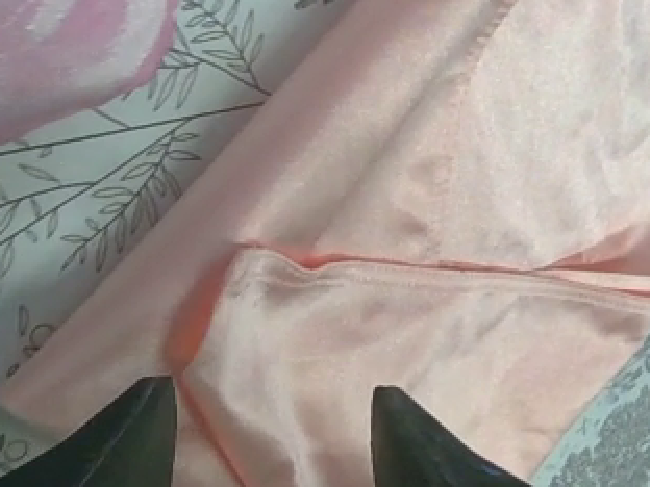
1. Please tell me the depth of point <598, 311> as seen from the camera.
The camera depth at point <598, 311> is 13 in.
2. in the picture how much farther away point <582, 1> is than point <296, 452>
The distance from the camera to point <582, 1> exceeds that to point <296, 452> by 2 in.
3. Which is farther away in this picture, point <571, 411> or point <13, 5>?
Measured from the camera, the farther of point <571, 411> and point <13, 5> is point <571, 411>.
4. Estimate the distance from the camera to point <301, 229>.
Point <301, 229> sits 8 in from the camera.
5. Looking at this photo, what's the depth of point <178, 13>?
Seen from the camera, point <178, 13> lies at a depth of 7 in.
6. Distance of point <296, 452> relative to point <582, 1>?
The real-world distance between point <582, 1> and point <296, 452> is approximately 7 in.
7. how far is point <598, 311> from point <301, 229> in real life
The distance of point <301, 229> from point <598, 311> is about 7 in.
